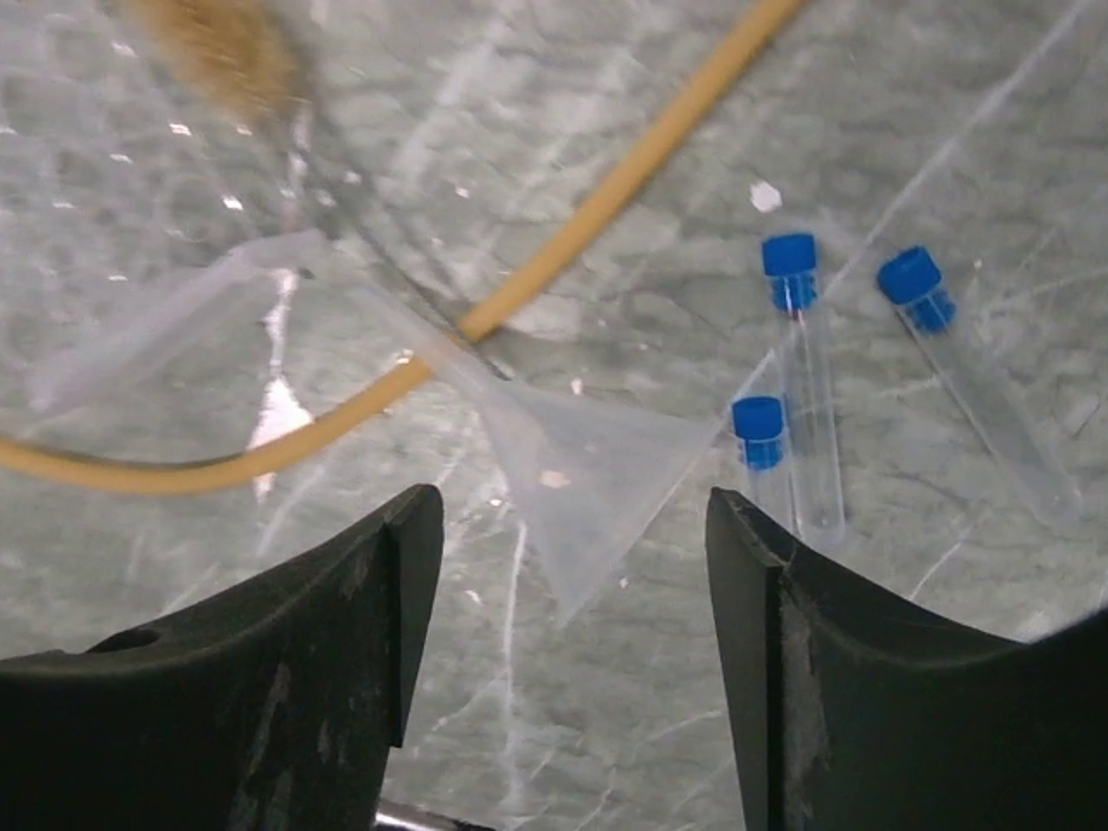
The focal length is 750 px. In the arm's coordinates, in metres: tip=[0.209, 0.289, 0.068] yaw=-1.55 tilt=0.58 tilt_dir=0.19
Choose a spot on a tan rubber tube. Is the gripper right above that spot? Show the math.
Tan rubber tube: pixel (122, 476)
Going straight down, the gripper lands at: (606, 416)
Offset right in the image ~ -0.146 m
Offset up in the image ~ -0.022 m
Image right, in the arm's axes = (cos(yaw), sin(yaw)) = (cos(-1.55), sin(-1.55)) = (0.021, -1.000)
Image up, in the arm's axes = (-sin(yaw), cos(yaw)) = (1.000, 0.021)
Move = offset right * image right + offset up * image up = -0.146 * (0.021, -1.000) + (-0.022) * (1.000, 0.021) = (-0.025, 0.146) m
New position = tip + move = (0.209, 0.289) + (-0.025, 0.146) = (0.184, 0.435) m
Distance to move = sqrt((-0.025)**2 + 0.146**2) = 0.148 m
Lined up (within 0.02 m)? 0.148 >= 0.02, so no
